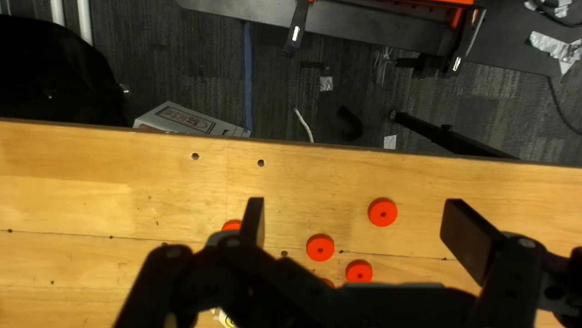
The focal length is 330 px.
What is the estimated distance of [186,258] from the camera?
105mm

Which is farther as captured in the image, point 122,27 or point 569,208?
point 122,27

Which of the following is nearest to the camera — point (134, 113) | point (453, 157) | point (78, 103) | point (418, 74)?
point (453, 157)

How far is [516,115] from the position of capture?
1.329 m

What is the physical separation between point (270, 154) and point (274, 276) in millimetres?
322

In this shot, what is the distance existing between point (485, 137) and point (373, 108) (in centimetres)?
48.8

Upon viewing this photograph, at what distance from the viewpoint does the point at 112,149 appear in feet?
1.319

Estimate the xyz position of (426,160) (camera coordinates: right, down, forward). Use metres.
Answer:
(0.167, -0.006, 0.415)

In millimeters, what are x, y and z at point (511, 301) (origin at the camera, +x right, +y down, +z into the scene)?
(53, 33, 81)

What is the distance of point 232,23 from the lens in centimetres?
120.1

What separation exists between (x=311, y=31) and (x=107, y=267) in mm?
437

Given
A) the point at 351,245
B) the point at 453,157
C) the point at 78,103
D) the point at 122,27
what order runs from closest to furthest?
the point at 453,157
the point at 351,245
the point at 78,103
the point at 122,27

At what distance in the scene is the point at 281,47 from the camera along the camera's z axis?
4.030ft

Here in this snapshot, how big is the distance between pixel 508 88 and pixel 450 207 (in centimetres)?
140.5

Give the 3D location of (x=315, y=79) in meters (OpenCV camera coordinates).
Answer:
(0.089, -0.326, 1.268)

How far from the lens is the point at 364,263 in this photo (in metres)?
0.455

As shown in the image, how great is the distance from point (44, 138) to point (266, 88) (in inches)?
36.87

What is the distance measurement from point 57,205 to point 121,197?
8.2 centimetres

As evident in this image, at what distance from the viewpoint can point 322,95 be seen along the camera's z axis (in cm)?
128.7

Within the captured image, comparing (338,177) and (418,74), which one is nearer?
(338,177)

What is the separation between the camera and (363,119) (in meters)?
1.320

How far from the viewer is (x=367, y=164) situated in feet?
1.361

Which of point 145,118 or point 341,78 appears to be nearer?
point 145,118
